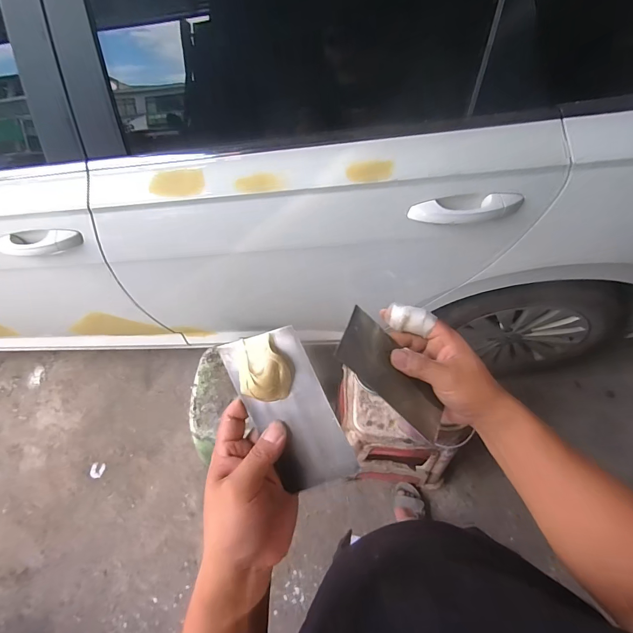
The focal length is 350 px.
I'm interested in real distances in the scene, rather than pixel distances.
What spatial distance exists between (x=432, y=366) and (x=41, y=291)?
231.1 centimetres

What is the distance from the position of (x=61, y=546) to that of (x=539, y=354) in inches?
79.24

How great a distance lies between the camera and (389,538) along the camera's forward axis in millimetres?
387

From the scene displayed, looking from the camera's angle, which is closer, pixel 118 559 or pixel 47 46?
pixel 47 46

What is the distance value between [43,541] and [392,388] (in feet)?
5.75

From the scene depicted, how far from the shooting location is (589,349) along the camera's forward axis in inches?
52.89

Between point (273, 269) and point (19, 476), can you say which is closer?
point (273, 269)

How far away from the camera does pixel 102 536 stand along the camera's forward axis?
136.1cm

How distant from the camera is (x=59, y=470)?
1548 mm

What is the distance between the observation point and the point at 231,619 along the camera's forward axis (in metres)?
0.26

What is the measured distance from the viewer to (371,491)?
1333mm

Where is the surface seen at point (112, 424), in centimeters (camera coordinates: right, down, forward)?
(-95.1, 50.3, 163.6)

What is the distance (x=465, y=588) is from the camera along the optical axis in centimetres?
27.1

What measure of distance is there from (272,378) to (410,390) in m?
0.15

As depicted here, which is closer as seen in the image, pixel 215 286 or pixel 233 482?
pixel 233 482

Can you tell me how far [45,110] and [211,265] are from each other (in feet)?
1.86

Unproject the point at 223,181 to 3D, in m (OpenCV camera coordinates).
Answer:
(-0.199, -0.289, 0.750)

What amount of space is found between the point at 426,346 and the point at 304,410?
6.36 inches

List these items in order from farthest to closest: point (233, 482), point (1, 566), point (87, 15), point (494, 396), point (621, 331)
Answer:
point (1, 566) → point (621, 331) → point (87, 15) → point (494, 396) → point (233, 482)

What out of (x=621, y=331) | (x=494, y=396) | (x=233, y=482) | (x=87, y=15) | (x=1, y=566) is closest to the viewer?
(x=233, y=482)

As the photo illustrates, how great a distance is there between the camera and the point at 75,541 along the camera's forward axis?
1363 mm

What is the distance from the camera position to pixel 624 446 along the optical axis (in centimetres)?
143.0

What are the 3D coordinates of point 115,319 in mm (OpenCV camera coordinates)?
(-707, 10, 1232)
